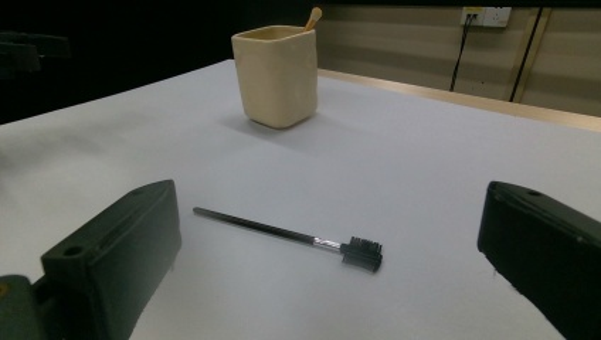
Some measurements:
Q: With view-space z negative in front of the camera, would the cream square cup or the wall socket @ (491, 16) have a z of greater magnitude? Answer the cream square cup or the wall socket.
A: The wall socket.
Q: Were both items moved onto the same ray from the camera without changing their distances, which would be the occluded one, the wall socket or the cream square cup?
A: The wall socket.
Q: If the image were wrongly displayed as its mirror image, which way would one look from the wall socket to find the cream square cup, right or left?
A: Right.
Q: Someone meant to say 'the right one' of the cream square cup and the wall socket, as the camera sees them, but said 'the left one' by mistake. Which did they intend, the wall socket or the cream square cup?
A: The wall socket.
